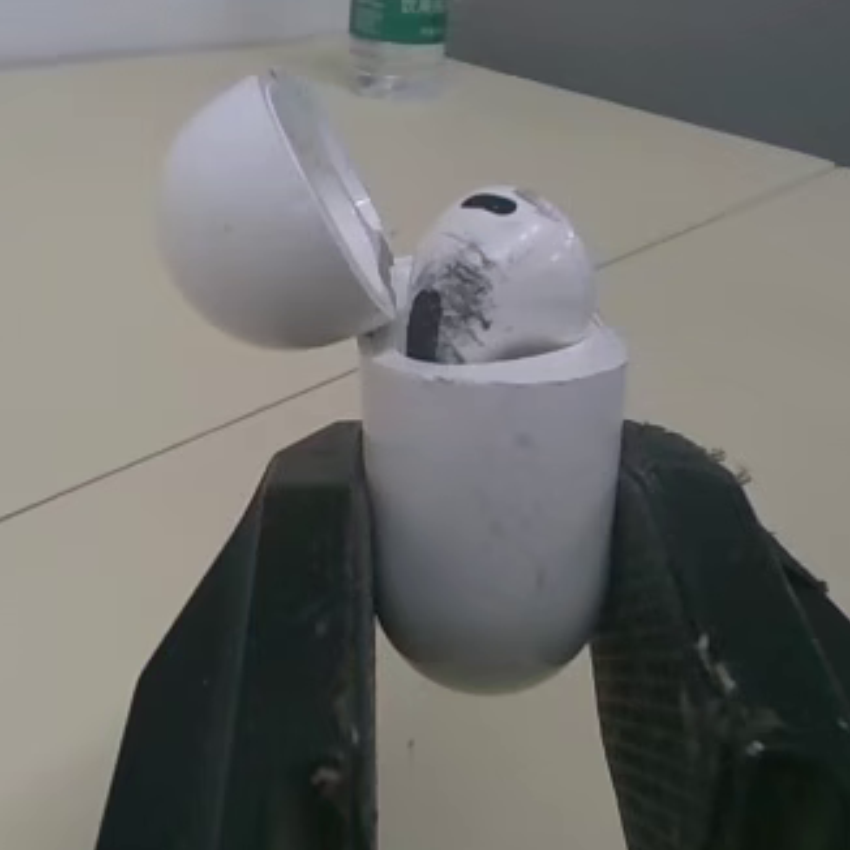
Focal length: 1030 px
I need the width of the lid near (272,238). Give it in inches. 0.6 inches.
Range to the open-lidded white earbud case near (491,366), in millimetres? 73 millimetres.
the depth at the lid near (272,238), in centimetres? 7.2 centimetres.
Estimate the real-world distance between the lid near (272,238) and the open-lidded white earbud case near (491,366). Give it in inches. 0.7 inches.
